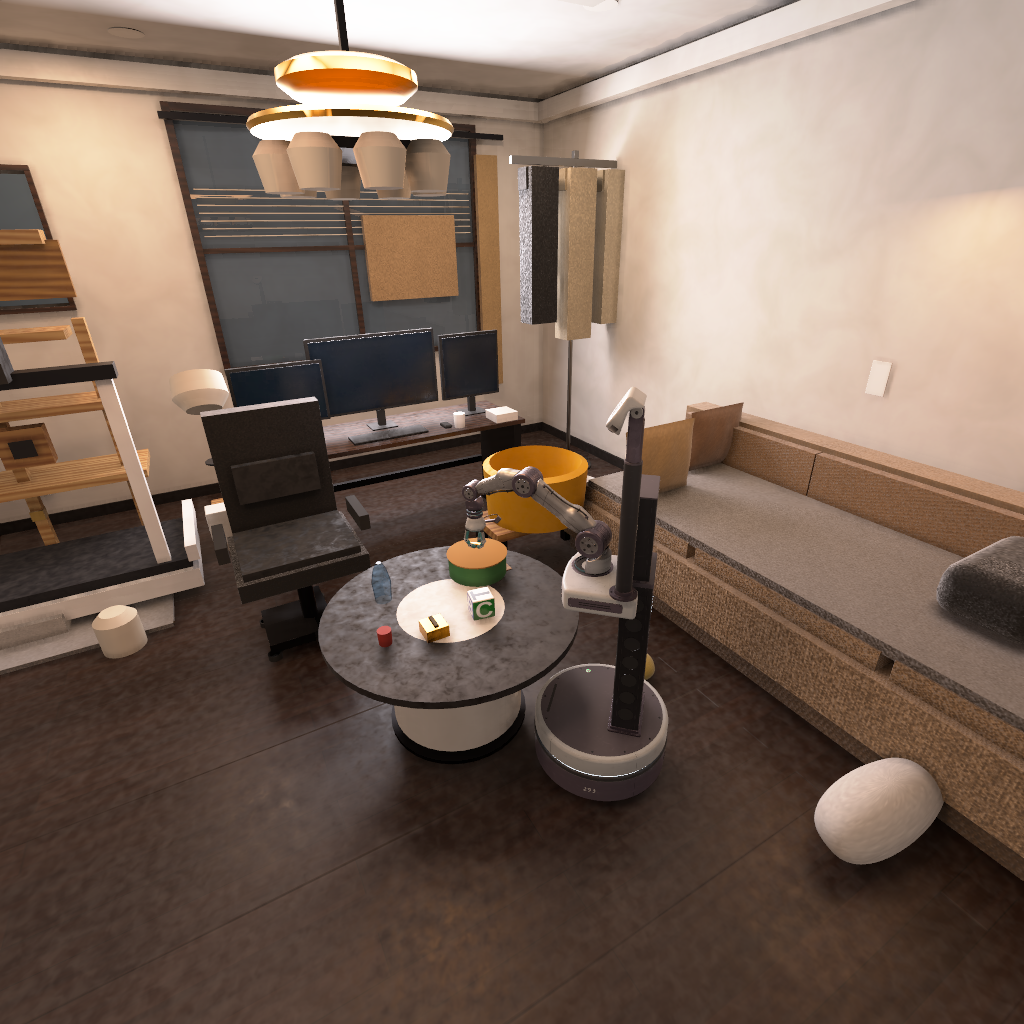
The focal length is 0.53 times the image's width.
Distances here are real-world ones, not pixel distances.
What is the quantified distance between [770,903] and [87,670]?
10.343 ft

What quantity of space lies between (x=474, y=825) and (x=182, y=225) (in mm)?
4364

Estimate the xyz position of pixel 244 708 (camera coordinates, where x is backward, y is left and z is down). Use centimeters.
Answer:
(-255.8, 122.0, 89.6)

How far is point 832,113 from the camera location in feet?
9.553

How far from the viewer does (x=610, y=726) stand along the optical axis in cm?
209.2

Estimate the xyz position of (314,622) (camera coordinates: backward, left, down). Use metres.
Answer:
(-2.981, 1.050, 0.587)

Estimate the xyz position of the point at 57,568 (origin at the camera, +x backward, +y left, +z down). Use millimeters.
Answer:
(-3207, 2599, 323)

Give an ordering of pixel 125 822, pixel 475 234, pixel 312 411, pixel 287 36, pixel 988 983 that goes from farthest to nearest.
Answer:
pixel 475 234
pixel 287 36
pixel 312 411
pixel 125 822
pixel 988 983

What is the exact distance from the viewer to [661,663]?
277.2 cm

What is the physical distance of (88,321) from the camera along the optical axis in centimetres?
396.0

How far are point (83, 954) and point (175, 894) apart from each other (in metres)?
0.251

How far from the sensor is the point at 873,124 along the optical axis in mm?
2762

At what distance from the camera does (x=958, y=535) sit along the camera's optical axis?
252.6 centimetres

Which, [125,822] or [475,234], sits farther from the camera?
[475,234]

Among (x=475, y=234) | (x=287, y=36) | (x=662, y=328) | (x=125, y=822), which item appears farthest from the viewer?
(x=475, y=234)

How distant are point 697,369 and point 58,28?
14.133ft

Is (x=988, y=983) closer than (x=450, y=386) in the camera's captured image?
Yes

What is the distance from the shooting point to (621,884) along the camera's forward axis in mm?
1829

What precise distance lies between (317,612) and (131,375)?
2647mm

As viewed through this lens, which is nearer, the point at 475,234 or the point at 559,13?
the point at 559,13

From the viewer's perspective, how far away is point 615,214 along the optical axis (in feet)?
14.309

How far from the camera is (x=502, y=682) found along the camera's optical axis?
190.1 cm

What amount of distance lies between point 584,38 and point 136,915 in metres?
4.787
